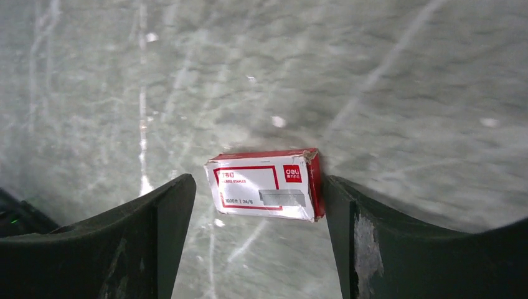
- How far am I from the small red-and-white box at (x=264, y=183), measured at the fingertips?
- approx. 0.4 centimeters
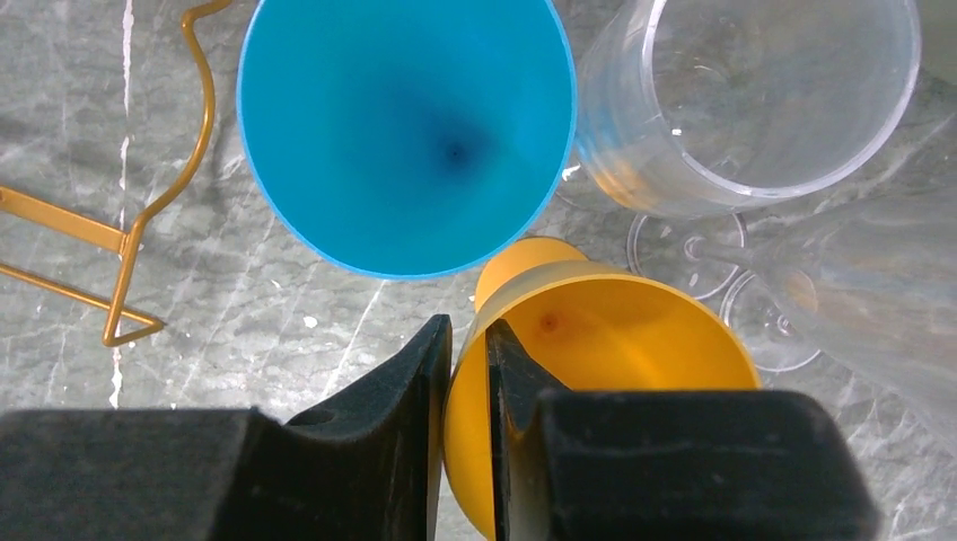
- How far am I from the blue cup at (x=406, y=96), measured at the fingertips?
- approx. 9.4 centimeters
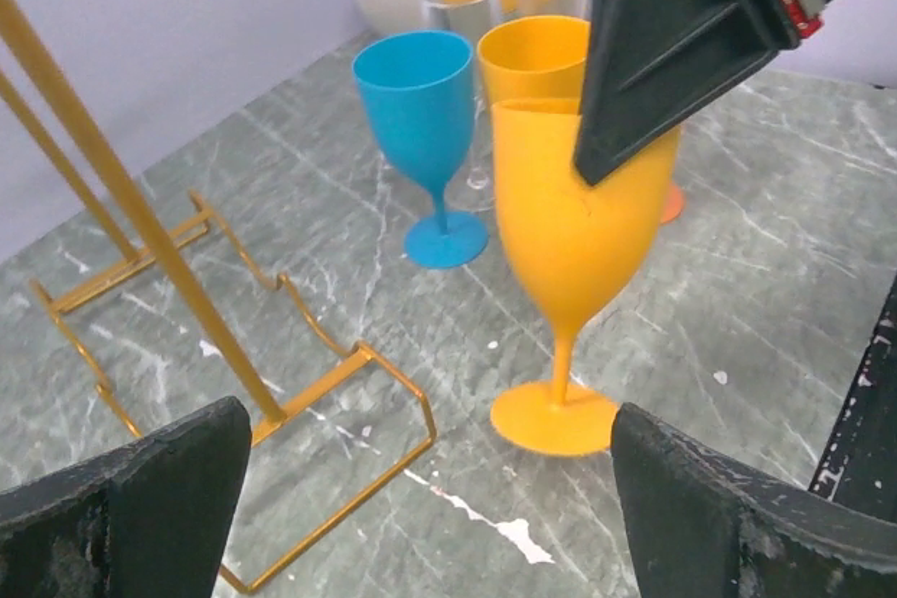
- How far am I from the yellow cup at (x=534, y=51), measured at the fingertips?
- approx. 38.6 centimeters
